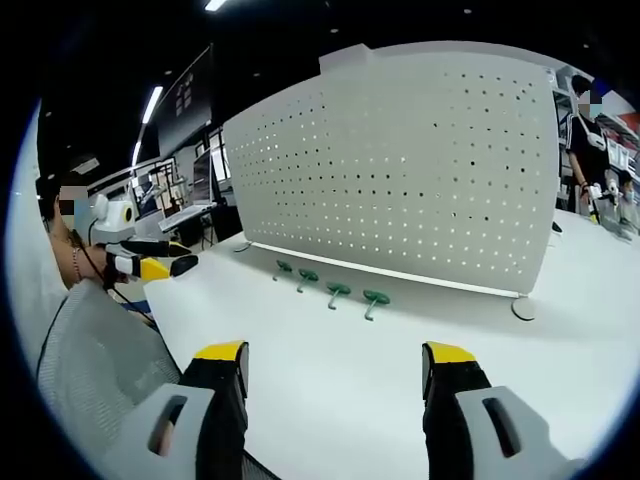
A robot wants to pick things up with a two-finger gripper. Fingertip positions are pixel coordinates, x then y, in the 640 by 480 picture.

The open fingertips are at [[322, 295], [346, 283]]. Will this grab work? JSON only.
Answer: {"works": true}

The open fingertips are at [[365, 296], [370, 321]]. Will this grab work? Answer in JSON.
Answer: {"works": false, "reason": "finger_hits_object"}

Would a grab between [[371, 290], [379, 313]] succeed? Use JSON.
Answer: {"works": true}

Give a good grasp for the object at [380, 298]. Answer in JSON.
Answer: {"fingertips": [[374, 289], [377, 317]]}

